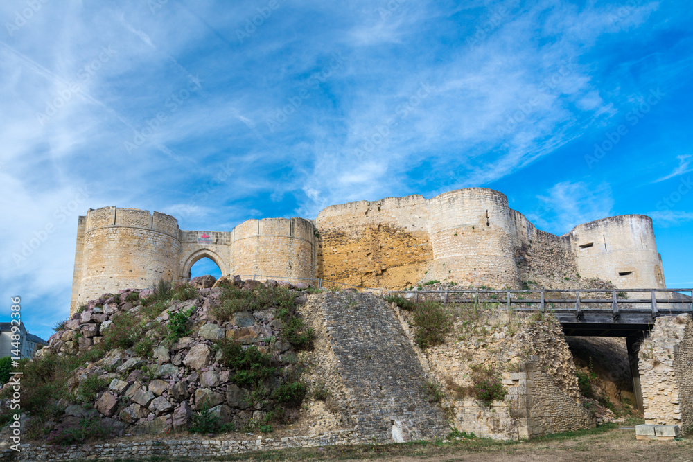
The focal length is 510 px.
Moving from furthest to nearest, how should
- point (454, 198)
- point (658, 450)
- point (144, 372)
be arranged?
point (454, 198), point (144, 372), point (658, 450)

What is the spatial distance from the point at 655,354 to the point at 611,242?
14.5m

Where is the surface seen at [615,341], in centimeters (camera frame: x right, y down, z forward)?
(1081, 445, 2047)

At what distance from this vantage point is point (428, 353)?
15.4 meters

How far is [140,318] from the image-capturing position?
1541 cm

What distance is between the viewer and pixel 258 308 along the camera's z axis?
1522cm

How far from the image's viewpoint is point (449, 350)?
15.0 m

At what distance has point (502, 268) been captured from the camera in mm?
22453

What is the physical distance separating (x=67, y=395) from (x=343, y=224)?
16715 mm

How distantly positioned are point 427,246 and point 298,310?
10.6 meters

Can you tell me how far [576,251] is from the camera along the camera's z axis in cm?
2859

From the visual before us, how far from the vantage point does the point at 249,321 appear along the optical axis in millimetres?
14453

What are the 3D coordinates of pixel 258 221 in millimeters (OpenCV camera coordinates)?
(-4244, -466, 24484)

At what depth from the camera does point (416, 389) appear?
45.3 feet

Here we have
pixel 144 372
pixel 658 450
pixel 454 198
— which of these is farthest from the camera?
pixel 454 198

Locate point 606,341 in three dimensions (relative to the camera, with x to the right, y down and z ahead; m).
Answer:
(10.31, 4.36, 20.19)

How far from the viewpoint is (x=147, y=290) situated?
1727 centimetres

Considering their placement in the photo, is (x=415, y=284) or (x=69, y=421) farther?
(x=415, y=284)

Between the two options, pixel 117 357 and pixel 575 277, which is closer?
pixel 117 357

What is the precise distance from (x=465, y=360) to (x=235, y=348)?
6.41 m

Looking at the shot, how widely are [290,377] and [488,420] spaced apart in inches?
206

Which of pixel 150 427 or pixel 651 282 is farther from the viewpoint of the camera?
pixel 651 282

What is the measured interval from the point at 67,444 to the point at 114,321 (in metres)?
5.30
